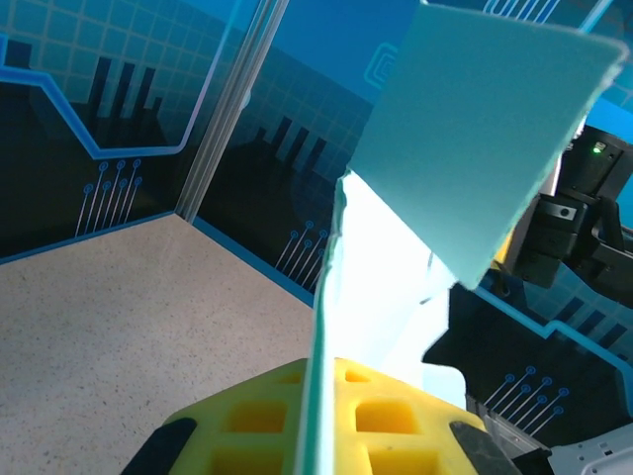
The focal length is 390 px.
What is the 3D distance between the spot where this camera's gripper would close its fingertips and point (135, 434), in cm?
42.4

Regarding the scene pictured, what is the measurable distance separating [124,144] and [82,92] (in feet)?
0.421

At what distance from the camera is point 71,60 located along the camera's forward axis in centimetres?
47.2

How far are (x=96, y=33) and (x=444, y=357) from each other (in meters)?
0.818

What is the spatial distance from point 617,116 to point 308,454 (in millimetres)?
782

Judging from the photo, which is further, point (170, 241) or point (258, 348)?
point (170, 241)

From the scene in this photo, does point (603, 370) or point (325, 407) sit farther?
point (603, 370)

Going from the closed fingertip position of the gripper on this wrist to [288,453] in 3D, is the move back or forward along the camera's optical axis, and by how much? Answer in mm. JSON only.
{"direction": "back", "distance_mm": 38}

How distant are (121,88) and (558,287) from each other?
80.8 centimetres

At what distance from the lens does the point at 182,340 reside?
0.564m

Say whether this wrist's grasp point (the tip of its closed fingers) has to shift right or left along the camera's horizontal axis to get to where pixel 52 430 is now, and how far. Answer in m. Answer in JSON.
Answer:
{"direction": "left", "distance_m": 0.267}

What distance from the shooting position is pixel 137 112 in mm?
618

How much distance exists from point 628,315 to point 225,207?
82.3 centimetres

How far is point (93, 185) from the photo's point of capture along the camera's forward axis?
24.53 inches

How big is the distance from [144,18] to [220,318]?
461mm

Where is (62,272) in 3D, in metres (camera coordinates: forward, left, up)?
(0.560, 0.372, -0.052)

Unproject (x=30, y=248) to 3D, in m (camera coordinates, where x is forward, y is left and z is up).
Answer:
(0.581, 0.437, -0.018)

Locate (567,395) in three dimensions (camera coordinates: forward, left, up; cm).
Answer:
(74.7, -49.2, -31.1)

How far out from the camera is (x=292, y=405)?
69 mm

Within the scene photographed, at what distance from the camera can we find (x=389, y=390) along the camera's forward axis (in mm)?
73

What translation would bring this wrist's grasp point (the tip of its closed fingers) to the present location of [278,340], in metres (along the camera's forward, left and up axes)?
(0.578, 0.067, -0.147)

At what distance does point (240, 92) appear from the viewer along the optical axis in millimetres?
790

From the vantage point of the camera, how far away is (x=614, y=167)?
0.327 meters

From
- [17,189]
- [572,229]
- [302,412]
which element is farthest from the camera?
[17,189]

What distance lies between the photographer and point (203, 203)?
90.9 cm

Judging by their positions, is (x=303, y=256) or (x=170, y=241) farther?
(x=303, y=256)

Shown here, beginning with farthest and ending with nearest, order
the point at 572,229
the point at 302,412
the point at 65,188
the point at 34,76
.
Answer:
1. the point at 65,188
2. the point at 34,76
3. the point at 572,229
4. the point at 302,412
